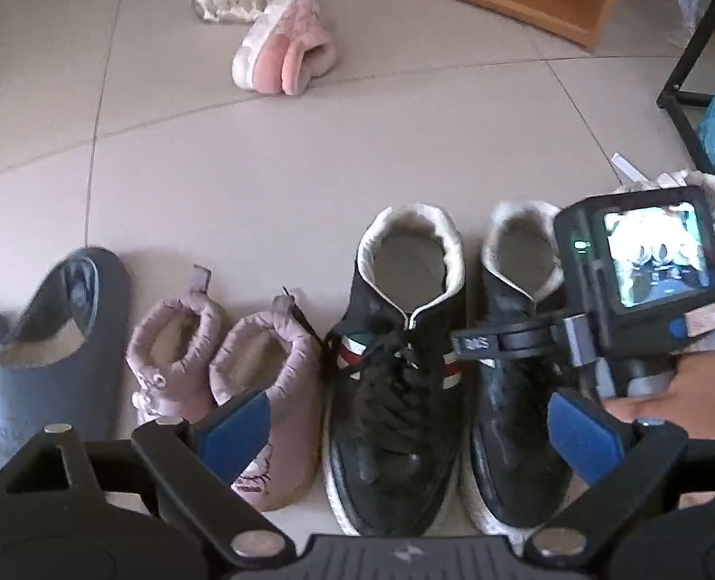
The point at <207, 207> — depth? About 49.1 cm.
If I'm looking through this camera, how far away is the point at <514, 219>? About 38.2 cm.
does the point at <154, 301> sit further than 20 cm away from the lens Yes.
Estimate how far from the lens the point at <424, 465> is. About 33.3 cm.
